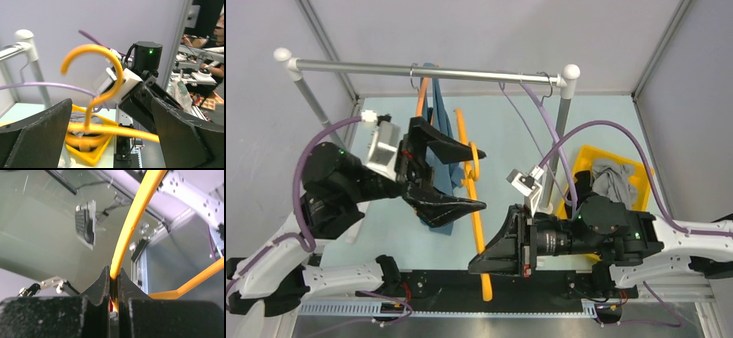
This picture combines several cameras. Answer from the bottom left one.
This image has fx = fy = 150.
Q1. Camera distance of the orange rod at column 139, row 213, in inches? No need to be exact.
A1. Roughly 3 in.

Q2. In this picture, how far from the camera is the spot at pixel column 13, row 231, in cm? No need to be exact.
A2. Roughly 114 cm.

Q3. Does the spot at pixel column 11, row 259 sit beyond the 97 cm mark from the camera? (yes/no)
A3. Yes.

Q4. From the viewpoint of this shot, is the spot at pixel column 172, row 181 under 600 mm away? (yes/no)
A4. Yes.

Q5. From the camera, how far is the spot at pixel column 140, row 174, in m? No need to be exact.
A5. Roughly 0.42 m.

